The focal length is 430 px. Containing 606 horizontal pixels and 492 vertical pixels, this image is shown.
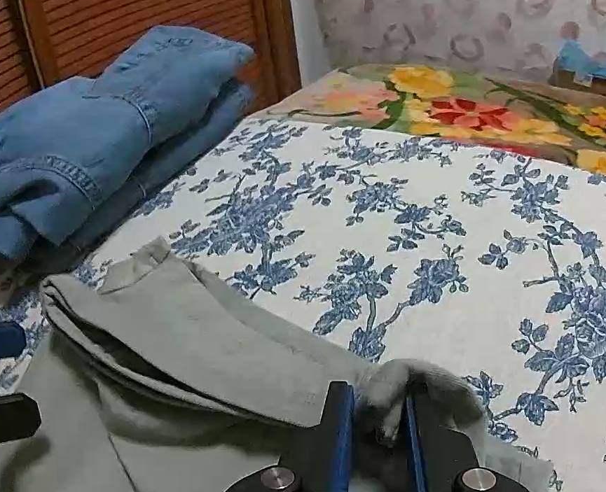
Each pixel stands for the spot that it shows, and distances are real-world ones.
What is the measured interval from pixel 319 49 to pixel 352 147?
2.046 m

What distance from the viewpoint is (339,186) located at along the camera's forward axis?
0.293 metres

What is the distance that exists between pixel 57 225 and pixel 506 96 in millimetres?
1155

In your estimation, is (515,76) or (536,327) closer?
(536,327)

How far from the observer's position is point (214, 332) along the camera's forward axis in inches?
6.59

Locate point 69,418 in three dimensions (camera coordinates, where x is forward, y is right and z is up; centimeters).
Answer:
(15.0, -9.9, -6.6)

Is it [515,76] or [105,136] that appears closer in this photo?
[105,136]

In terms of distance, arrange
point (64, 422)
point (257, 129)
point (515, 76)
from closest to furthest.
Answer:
point (64, 422), point (257, 129), point (515, 76)

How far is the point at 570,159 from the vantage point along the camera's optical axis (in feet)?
2.578

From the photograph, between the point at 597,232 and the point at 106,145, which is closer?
the point at 597,232

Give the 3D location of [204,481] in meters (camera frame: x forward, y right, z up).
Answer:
(0.130, -0.036, -0.078)

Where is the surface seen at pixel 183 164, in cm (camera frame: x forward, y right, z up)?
(35.0, -10.1, 6.9)

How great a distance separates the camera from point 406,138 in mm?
336

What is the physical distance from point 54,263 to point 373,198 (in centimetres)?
22.3

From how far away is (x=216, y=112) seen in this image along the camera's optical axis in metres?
0.374

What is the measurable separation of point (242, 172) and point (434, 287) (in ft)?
0.613

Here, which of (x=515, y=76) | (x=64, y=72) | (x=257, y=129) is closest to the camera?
(x=257, y=129)

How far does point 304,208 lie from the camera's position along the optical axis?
27.9cm

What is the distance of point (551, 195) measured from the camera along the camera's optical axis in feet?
0.823

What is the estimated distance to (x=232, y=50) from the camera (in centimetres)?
37.3

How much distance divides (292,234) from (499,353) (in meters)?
0.138

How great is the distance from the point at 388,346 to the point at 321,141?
21.4cm

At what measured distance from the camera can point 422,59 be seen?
1.884 metres
